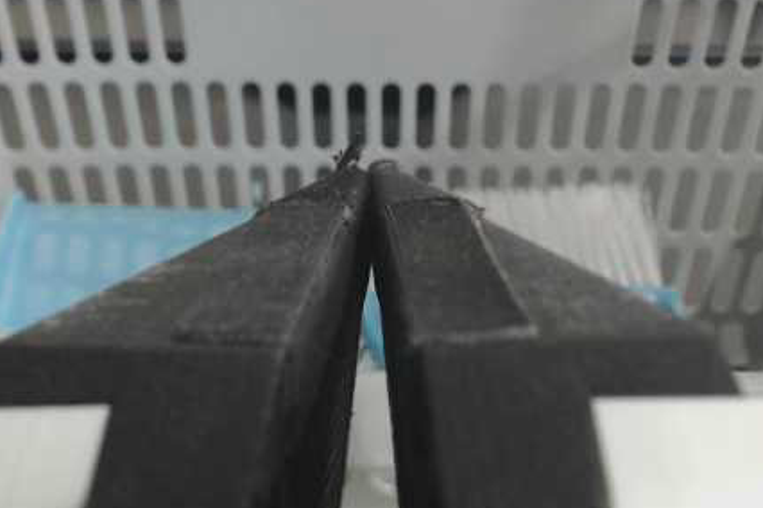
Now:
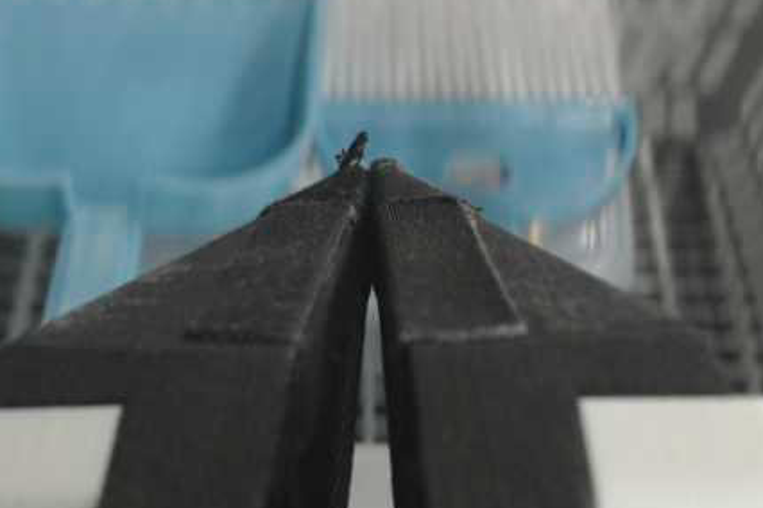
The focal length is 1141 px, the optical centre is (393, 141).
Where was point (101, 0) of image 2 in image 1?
[159, 218]
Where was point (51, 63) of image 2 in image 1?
[110, 267]
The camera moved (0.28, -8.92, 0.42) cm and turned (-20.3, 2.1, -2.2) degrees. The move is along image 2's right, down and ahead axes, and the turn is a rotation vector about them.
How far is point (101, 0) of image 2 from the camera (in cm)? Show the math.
Same point in image 1: (159, 218)
Lens distortion: small
Corrected for the turn = (159, 218) rotated by (20.3, -2.1, 2.2) degrees = (109, -207)
Disparity in y = -207 - 0 = -207 px
Pixels from centre = -207 - 141 = -348 px
Depth = (focal length * move down - pixels from centre * move ahead) / disparity = (1141 * (-8.92) - (-348) * 0.42) / (-207) = (-10177.72 - (-146.16)) / (-207) = -10031.56 / (-207) = 48.5 cm
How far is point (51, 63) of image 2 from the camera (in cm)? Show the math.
Same point in image 1: (110, 267)
Lens distortion: small
Corrected for the turn = (110, 267) rotated by (20.3, -2.1, 2.2) degrees = (60, -157)
Disparity in y = -157 - 63 = -220 px
Pixels from centre = -157 - 141 = -298 px
Depth = (focal length * move down - pixels from centre * move ahead) / disparity = (1141 * (-8.92) - (-298) * 0.42) / (-220) = (-10177.72 - (-125.16)) / (-220) = -10052.56 / (-220) = 45.7 cm
